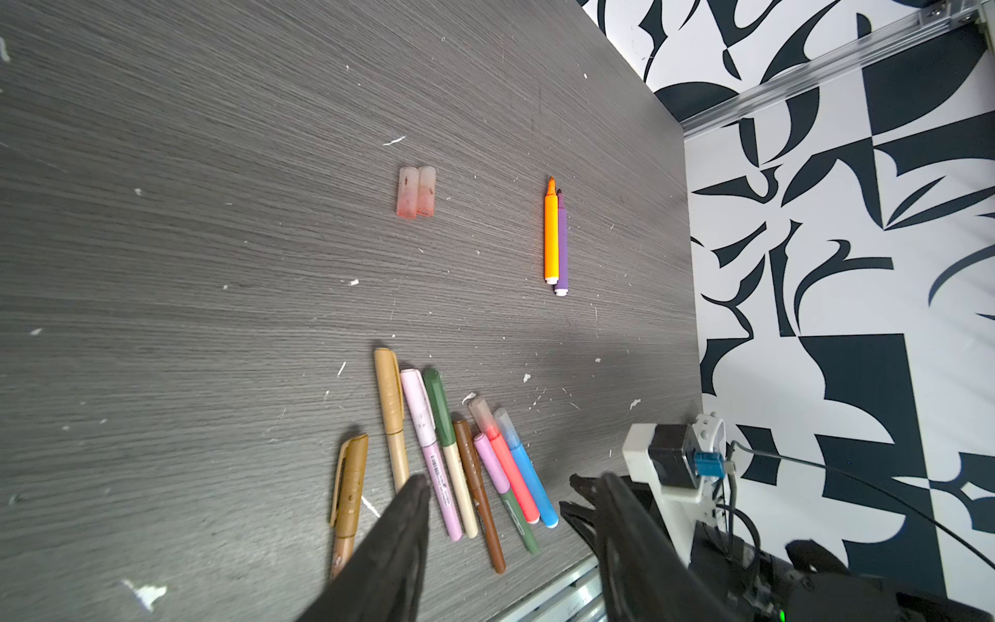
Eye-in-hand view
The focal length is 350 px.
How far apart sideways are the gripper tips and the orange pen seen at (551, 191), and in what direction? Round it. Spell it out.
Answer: right: two inches
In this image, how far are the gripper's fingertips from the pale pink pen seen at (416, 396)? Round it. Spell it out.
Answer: seven inches
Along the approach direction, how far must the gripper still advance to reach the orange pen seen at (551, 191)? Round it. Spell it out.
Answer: fourteen inches
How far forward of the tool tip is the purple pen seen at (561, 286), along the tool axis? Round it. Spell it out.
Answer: twelve inches
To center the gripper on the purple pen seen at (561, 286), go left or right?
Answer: right
